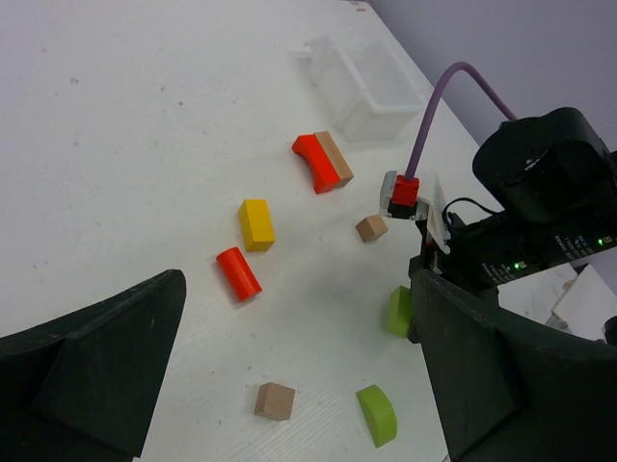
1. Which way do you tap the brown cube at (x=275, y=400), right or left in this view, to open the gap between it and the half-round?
Left.
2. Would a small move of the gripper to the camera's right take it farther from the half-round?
No.
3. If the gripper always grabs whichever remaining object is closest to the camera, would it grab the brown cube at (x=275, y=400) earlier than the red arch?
Yes.
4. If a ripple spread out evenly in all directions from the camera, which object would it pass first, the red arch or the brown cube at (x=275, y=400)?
The brown cube.
